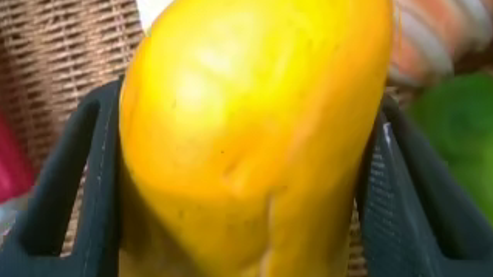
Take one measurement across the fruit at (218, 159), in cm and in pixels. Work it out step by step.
Real span ≈ 5.2 cm
Endpoints: (121, 140), (353, 187)
Apparent span = √((353 − 121)² + (187 − 140)²) = 237 px
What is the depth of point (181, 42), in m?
0.102
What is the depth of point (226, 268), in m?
0.108
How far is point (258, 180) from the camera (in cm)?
9.8
